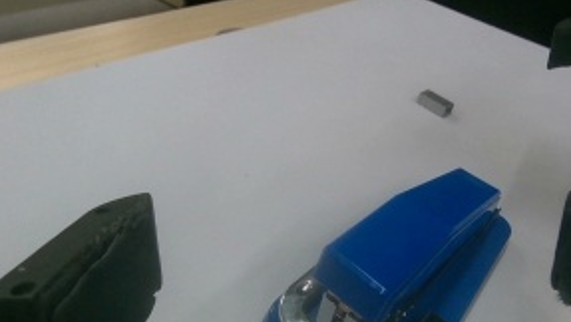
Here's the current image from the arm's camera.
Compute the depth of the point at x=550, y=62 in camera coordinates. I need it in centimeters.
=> 21.4
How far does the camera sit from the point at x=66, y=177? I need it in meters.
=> 0.211
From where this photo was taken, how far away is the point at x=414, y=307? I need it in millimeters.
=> 152
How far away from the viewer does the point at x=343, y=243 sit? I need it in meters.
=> 0.122
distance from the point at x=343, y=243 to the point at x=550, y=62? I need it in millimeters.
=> 168
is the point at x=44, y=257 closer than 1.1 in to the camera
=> No
